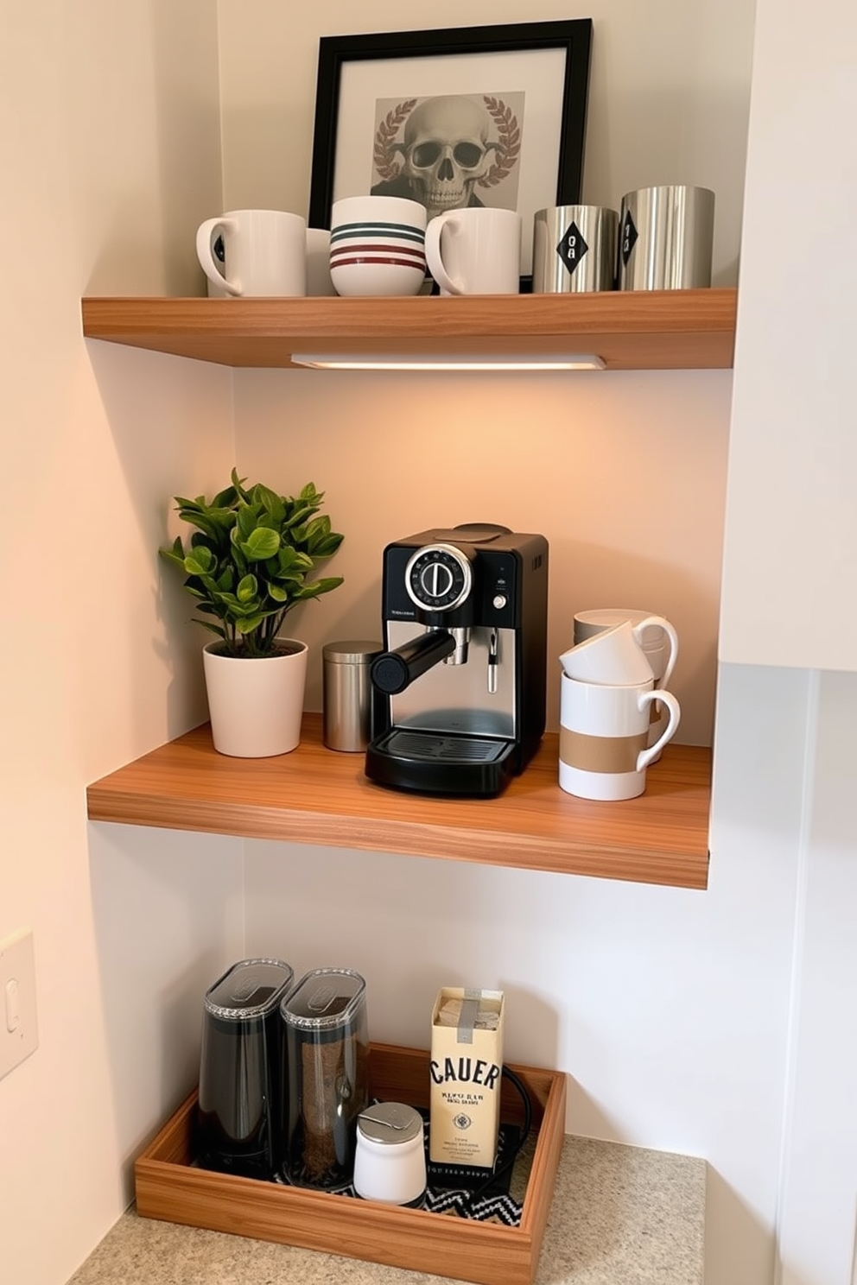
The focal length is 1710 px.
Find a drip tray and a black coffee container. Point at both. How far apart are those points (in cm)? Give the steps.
Drip tray: at (441, 762), depth: about 142.8 cm
Black coffee container: at (324, 1076), depth: about 153.1 cm
Gap across the image: about 30.6 cm
Depth gap = 153.1 - 142.8 = 10.3 cm
Distance = sqrt(gap across the image^2 + depth gap^2) = sqrt(30.6^2 + 10.3^2) = 32.3 cm
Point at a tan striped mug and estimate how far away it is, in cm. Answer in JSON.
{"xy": [609, 737], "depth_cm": 142.1}
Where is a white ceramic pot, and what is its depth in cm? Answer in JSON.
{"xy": [256, 699], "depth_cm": 152.3}
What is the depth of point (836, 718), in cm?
143.7
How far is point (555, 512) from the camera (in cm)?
158.9
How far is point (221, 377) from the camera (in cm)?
163.2
